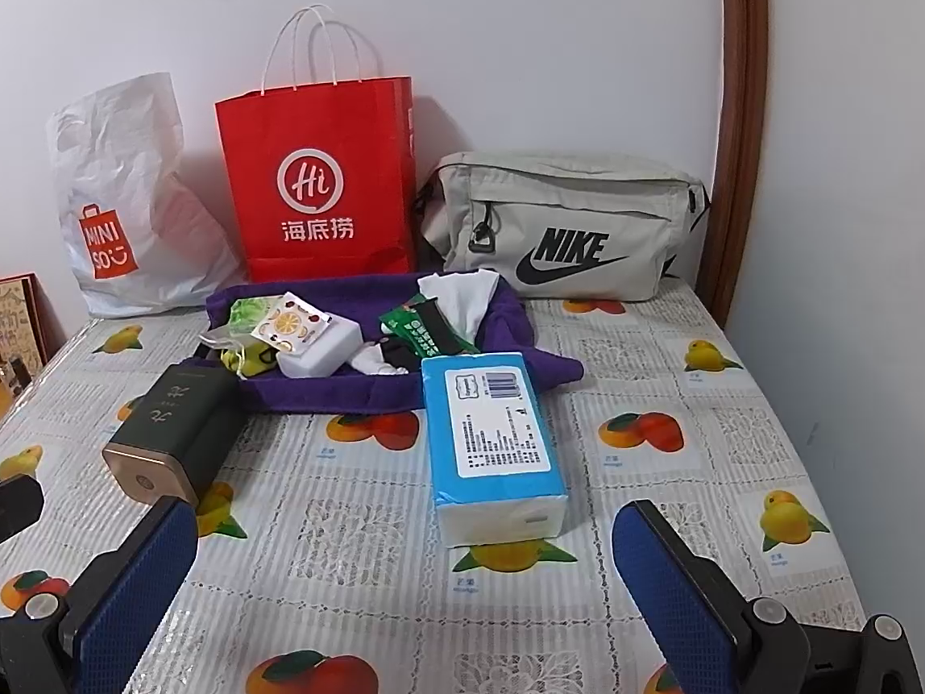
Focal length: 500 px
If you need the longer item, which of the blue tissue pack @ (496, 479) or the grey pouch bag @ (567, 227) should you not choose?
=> the blue tissue pack
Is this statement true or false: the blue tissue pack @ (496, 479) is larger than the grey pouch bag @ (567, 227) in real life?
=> false
